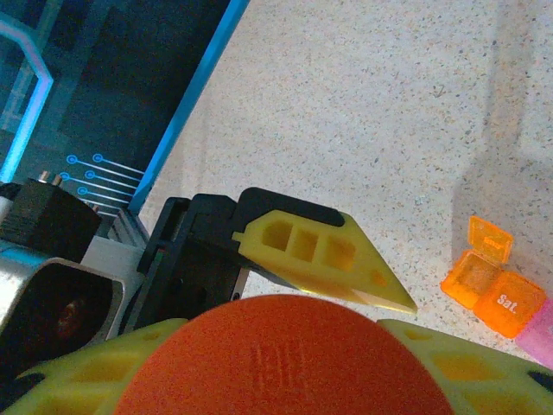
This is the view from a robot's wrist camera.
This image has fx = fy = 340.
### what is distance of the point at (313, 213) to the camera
Looking through the camera, the point at (313, 213) is about 0.121 meters away.

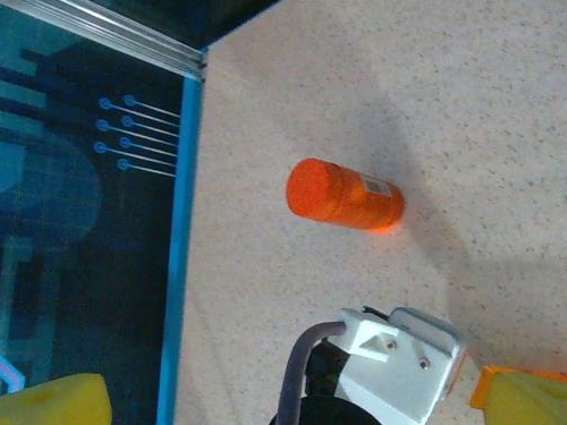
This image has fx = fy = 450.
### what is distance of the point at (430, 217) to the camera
Looking through the camera, the point at (430, 217) is about 0.404 meters away.

